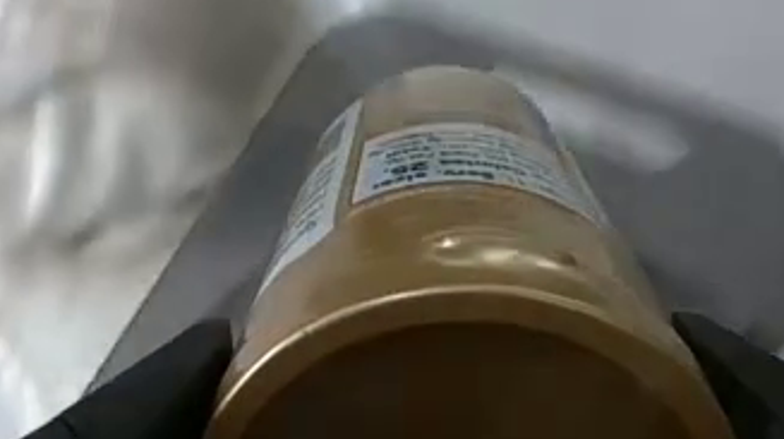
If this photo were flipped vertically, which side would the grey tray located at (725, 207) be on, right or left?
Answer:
Right.
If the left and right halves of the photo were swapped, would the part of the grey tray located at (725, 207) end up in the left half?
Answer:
Yes.
